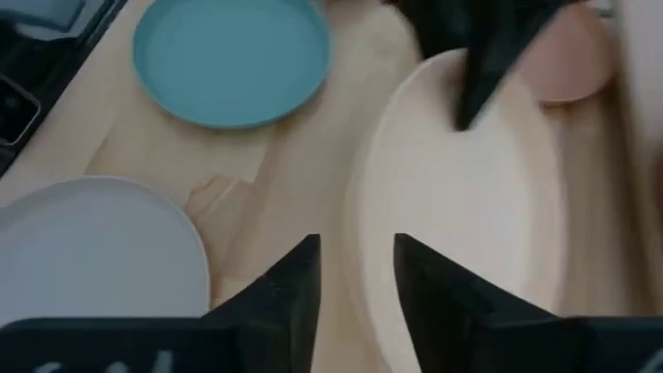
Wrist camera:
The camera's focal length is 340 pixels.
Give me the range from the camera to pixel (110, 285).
24.6 centimetres

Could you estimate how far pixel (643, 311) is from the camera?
28.1 centimetres

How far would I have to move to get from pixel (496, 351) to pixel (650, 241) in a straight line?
30.7 centimetres

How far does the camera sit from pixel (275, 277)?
7.5 centimetres

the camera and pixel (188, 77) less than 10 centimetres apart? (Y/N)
N

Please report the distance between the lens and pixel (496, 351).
5.4 centimetres

